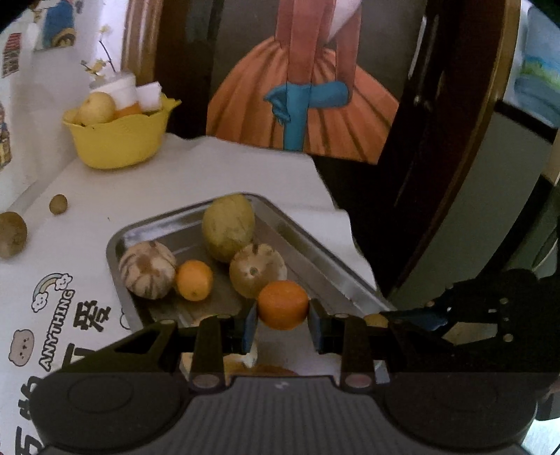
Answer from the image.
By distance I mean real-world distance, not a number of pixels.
Q1. What distance is there between pixel (303, 398) and pixel (316, 44)? No need to be exact.
A1. 0.79 meters

Q2. What's the range from the camera to pixel (331, 249)? No need to be exact.
A2. 0.31 meters

Q3. camera distance: pixel (325, 274) less than pixel (316, 44)?
A3. yes

Q4. Give me the range from the camera to pixel (473, 148). No need to be exact.
A4. 0.55 meters

Q5. Which has the lower depth value, pixel (303, 398) or pixel (106, 122)?
A5. pixel (303, 398)

Q6. If you stretched a string from pixel (260, 224) straight to pixel (473, 148), how long would it be? No need to be exact.
A6. 0.67 meters

Q7. From the camera, how far is pixel (260, 224)? No need to be exact.
A7. 0.31 meters

